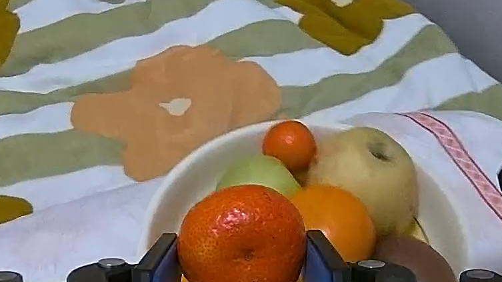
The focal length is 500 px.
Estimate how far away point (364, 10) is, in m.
0.787
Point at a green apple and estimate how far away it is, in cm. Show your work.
Pixel: (259, 169)
Endpoints: (225, 170), (294, 177)
Size in the image = √((294 − 225)² + (177 − 170)²) = 69 px
Physical size ≈ 4.2 cm
Depth = focal length × physical size / size in the image = 500 × 4.2 / 69 = 30.4 cm
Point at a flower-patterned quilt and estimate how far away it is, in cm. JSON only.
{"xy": [26, 82], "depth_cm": 72.1}
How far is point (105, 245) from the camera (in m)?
0.312
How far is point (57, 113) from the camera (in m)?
0.659
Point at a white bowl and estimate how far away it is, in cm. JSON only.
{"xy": [193, 179], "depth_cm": 31.8}
